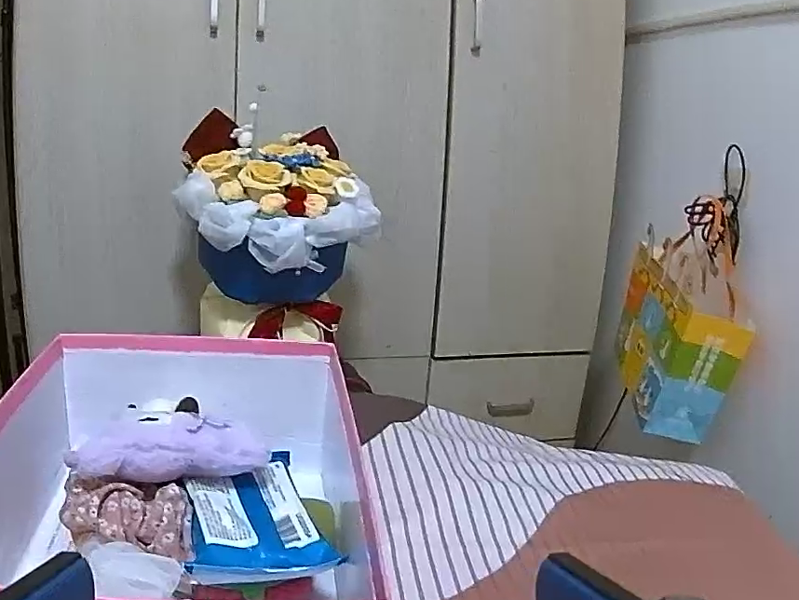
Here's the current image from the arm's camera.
In physical terms, which is narrower: the purple plush toy at (152,446) or the flower bouquet at (287,197)?
the purple plush toy
To place the blue packet at (255,530) at the striped cover at (463,492), which direction across the image would it travel, left or right?
right
The striped cover at (463,492) is the target. Does the flower bouquet at (287,197) need to go farther from the camera or closer to it to reach it? Answer with one word.
closer
which direction in depth does the purple plush toy at (152,446) travel to get to the flower bouquet at (287,197): farther from the camera or closer to it?
farther
To bring the flower bouquet at (287,197) to the striped cover at (463,492), is the motion to the right or to the left in the image?
right
